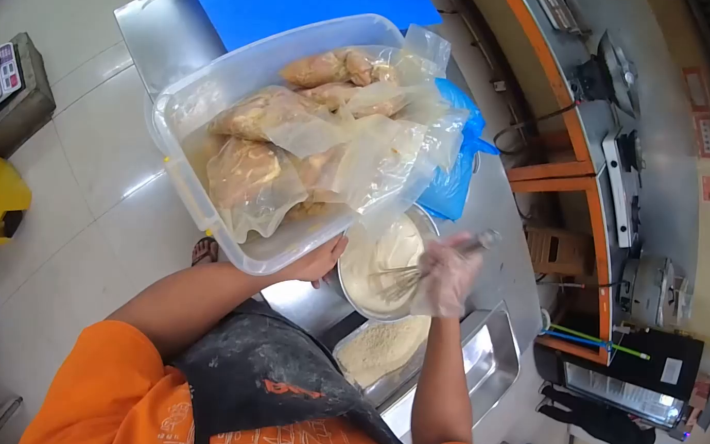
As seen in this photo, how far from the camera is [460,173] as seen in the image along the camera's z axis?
0.672 meters

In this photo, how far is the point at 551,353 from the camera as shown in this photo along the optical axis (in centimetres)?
207.5

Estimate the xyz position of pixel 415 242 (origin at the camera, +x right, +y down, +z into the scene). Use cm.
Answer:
(12.5, 4.1, 65.4)

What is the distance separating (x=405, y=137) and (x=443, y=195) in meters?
0.291

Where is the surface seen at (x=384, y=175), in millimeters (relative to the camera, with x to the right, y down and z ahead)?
(39, -61, 414)

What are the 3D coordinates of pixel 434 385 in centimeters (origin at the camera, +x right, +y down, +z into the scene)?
(12.2, 23.7, 41.6)

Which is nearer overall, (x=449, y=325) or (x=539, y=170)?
(x=449, y=325)

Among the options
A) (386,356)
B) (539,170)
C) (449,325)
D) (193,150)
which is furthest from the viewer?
(539,170)

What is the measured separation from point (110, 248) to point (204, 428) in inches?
55.52

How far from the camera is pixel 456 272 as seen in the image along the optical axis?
1.390 feet

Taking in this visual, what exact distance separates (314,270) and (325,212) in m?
0.089

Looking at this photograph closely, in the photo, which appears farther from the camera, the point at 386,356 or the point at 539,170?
the point at 539,170

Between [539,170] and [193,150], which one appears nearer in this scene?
[193,150]

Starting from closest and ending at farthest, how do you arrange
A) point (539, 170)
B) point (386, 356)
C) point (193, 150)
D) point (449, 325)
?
point (449, 325), point (193, 150), point (386, 356), point (539, 170)

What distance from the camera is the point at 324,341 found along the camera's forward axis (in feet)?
2.044

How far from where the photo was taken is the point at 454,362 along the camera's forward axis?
16.95 inches

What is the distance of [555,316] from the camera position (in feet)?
7.754

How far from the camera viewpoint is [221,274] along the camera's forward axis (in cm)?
37.6

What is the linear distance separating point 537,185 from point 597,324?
3.477 ft

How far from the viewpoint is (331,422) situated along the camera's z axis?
26.0 centimetres

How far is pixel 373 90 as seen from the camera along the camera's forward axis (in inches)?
16.27

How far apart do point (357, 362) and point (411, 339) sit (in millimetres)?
140

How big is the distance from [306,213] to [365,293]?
20.2 centimetres
